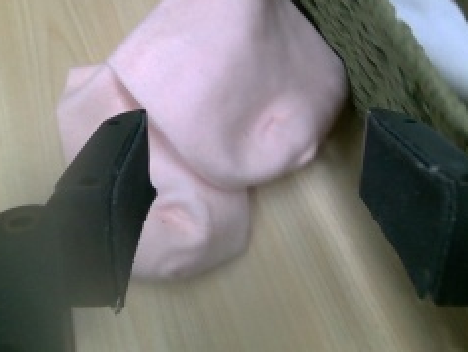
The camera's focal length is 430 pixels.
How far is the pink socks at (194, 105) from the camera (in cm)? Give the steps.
Physical size ≈ 8.3 cm
Endpoints: (128, 35), (266, 183)
Size in pixels = √((266 − 128)² + (183 − 35)²) = 202 px
Depth = focal length × physical size ÷ size in pixels = 430 × 8.3 ÷ 202 = 17.7 cm
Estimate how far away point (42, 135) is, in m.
0.215
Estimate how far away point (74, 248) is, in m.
0.071
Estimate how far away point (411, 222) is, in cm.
7.9
